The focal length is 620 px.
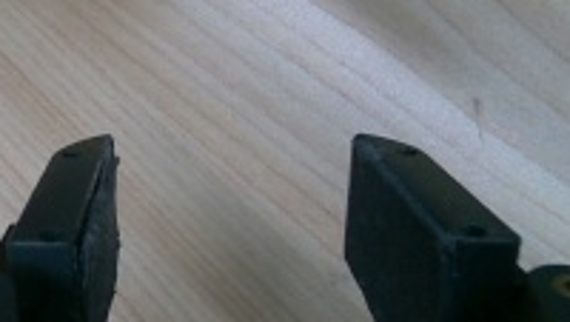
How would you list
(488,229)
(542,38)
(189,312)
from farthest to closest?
1. (542,38)
2. (189,312)
3. (488,229)

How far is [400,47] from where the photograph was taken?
0.15 metres

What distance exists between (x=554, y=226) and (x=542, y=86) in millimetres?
32

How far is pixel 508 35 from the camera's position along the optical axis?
0.15 m

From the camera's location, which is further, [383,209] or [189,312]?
[189,312]

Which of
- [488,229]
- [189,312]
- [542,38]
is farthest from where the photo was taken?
[542,38]

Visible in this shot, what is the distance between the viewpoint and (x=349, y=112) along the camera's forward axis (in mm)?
147

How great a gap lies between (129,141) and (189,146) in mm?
14

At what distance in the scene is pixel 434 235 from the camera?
76 mm

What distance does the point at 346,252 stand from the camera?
11.0 centimetres

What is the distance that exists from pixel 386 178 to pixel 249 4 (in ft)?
0.24

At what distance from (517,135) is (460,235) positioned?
84mm

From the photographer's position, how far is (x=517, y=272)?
7.6cm

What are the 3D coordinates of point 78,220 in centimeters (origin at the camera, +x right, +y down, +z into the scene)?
(-2.5, 0.7, 7.3)

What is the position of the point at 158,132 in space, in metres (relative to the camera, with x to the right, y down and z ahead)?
(-0.029, -0.007, 0.141)

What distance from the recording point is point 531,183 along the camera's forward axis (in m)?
0.15

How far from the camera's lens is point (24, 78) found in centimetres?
13.9

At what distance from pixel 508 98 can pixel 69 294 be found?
116 millimetres

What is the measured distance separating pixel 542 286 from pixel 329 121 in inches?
3.07

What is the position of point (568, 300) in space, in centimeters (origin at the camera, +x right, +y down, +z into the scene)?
(2.9, 1.5, 7.1)

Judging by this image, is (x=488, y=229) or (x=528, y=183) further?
(x=528, y=183)

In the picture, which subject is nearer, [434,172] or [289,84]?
[434,172]

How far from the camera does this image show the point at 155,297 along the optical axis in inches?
5.29
